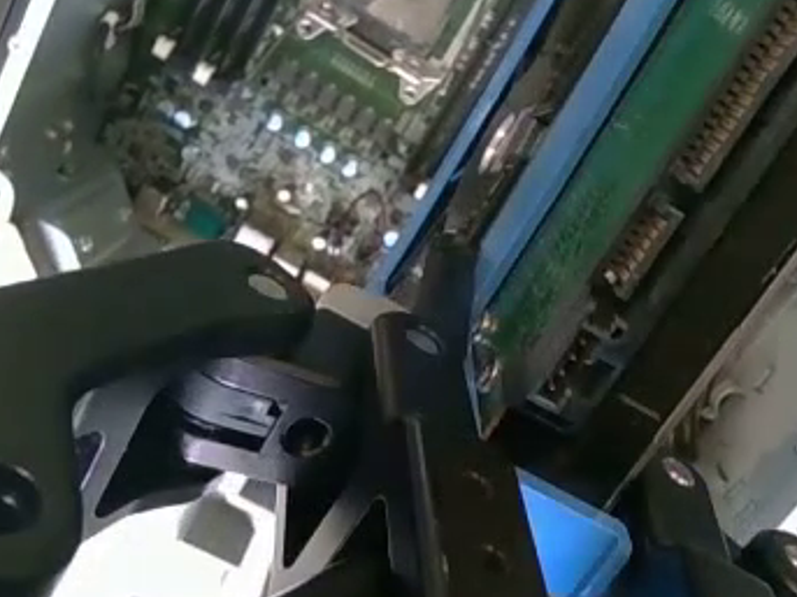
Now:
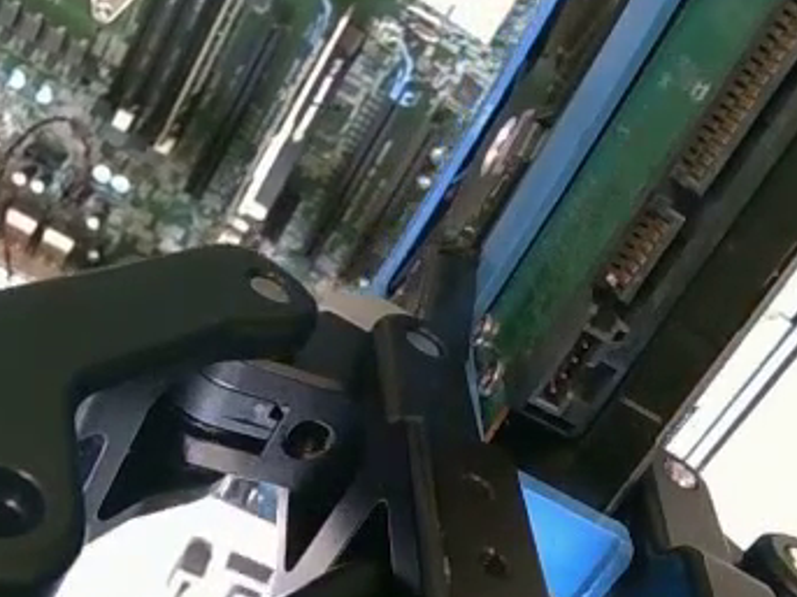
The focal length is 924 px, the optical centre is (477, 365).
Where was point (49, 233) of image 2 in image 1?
hidden
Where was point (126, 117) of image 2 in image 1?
[422, 189]
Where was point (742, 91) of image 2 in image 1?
moved
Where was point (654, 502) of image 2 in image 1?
on the gripper
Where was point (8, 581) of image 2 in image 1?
on the gripper
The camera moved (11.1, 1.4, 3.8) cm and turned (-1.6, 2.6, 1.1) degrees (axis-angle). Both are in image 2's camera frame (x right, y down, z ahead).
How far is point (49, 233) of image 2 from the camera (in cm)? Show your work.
Match in image 1: hidden, so can't triangulate
Depth ≈ 43.4 cm
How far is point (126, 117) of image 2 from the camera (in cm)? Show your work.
Match in image 1: (422, 189)
Lens distortion: small
Corrected for the turn = (422, 189) rotated by (1.6, -2.6, -1.1) degrees = (376, 163)
Shift in x = 376 - 126 = 250 px
Pixels from centre = 376 - 477 = -101 px
Depth = (focal length · move right - pixels from centre · move ahead) / shift = (924 · 11.1 - (-101) · 3.8) / 250 = (10256.4 - (-383.8)) / 250 = 10640.2 / 250 = 42.6 cm
